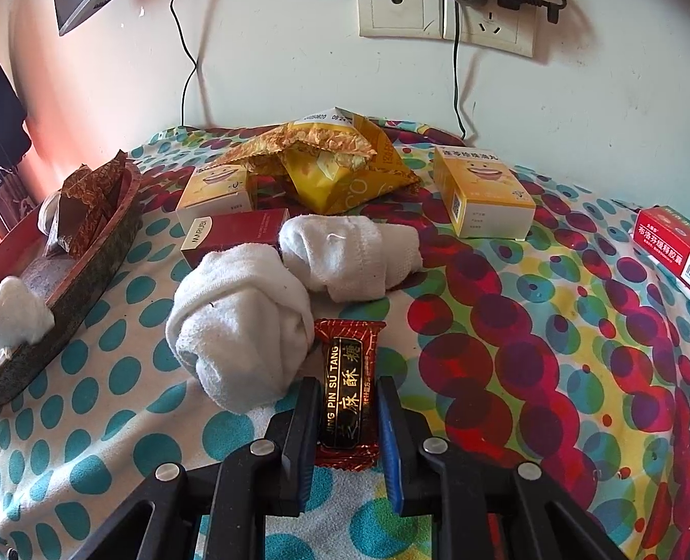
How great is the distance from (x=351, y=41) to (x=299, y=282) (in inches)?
11.46

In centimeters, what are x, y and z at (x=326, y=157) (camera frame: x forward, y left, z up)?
(16.8, 1.1, 6.9)

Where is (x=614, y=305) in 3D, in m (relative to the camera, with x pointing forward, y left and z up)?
(0.145, -0.172, -0.011)

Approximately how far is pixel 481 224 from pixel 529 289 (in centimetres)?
5.1

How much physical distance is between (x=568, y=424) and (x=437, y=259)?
4.58 inches

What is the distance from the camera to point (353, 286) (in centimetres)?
14.0

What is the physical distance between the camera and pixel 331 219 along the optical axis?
14.6cm

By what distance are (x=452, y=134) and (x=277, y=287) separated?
0.278 m

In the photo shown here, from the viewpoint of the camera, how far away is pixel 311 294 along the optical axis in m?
0.156

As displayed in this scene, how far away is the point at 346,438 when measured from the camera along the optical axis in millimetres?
103

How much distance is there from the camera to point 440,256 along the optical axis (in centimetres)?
18.0

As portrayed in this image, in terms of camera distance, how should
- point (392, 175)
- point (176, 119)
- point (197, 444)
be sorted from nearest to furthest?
1. point (197, 444)
2. point (392, 175)
3. point (176, 119)

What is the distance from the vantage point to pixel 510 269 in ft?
0.562

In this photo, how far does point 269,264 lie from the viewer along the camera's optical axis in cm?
12.7

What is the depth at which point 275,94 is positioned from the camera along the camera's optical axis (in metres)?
0.346

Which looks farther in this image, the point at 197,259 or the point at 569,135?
the point at 569,135

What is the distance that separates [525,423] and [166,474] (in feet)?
0.441

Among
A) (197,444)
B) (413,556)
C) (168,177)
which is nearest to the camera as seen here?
(413,556)

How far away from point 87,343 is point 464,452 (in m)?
0.220

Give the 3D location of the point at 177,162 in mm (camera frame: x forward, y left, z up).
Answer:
(345, 215, 157)

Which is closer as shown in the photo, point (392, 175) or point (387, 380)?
point (387, 380)

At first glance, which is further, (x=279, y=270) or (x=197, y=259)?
(x=197, y=259)

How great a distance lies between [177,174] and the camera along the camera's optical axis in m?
0.314
